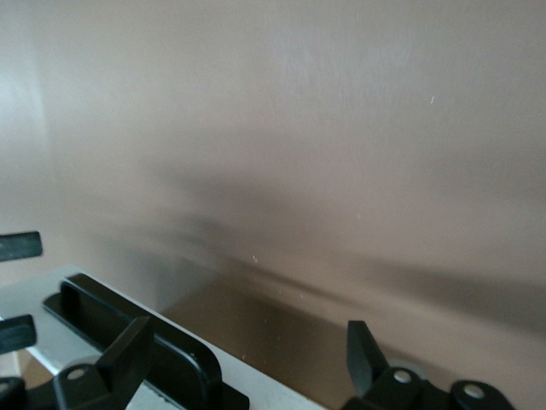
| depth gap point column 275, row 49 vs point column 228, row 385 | 2.4 in. |
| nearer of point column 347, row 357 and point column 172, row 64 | Point column 347, row 357. |
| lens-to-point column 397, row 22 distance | 8.4 in. |
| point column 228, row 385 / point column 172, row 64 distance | 11.6 in. |
